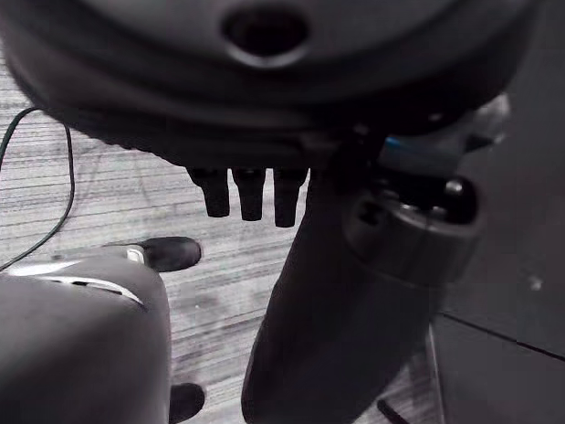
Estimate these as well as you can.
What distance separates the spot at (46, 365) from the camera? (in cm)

I'd estimate 10.6 cm.

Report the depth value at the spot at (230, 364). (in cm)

Around 59.0 cm.

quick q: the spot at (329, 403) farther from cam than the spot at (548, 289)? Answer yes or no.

no

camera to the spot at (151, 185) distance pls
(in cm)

I'd estimate 58.9 cm.

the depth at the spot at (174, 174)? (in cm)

Looks like 60.5 cm.

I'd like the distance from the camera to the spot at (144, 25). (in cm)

About 4.5 cm.

